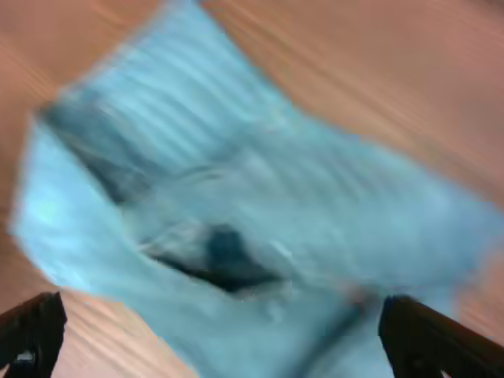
Could you estimate how far the teal garment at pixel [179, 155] is from the fingertips of the gripper?
approximately 32.6 centimeters
